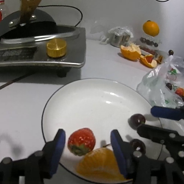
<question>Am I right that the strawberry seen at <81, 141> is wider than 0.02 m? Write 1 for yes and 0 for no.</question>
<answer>1</answer>
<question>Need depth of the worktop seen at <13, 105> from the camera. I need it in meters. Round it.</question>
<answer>Close to 0.19 m.</answer>
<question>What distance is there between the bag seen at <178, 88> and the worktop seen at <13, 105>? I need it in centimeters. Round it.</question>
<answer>They're about 46 cm apart.</answer>
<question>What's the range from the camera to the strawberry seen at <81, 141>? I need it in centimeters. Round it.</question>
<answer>The strawberry seen at <81, 141> sits about 12 cm away.</answer>
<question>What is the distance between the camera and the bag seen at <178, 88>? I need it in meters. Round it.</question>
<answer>That's 0.29 m.</answer>
